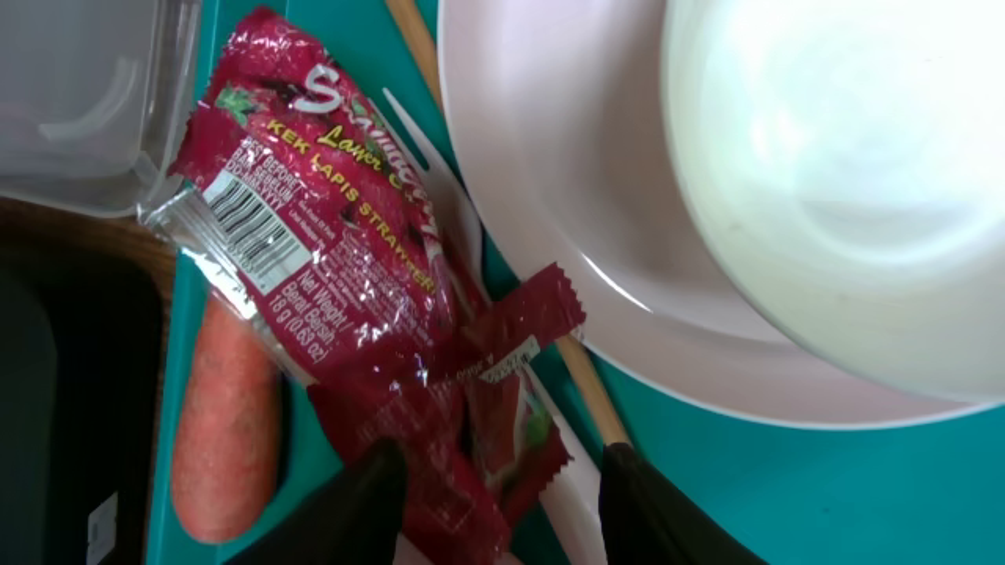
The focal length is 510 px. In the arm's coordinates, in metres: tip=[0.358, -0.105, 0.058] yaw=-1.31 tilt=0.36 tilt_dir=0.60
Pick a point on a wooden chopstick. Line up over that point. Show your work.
Wooden chopstick: at (605, 422)
Where the gripper would land: (515, 404)
Gap right in the image ≈ 0.024 m
Gap up in the image ≈ -0.012 m
Image right, in the arm's axes = (cos(yaw), sin(yaw)) = (cos(-1.31), sin(-1.31)) = (0.258, -0.966)
Image up, in the arm's axes = (-sin(yaw), cos(yaw)) = (0.966, 0.258)
Move = gap right × image right + gap up × image up = 0.024 × (0.258, -0.966) + (-0.012) × (0.966, 0.258) = (-0.005, -0.026) m
Target = tip + move = (0.358, -0.105) + (-0.005, -0.026) = (0.353, -0.131) m
Length of the move = √((-0.005)² + (-0.026)²) = 0.026 m
Lined up to begin with (within 0.02 m)? 0.026 ≥ 0.02, so no
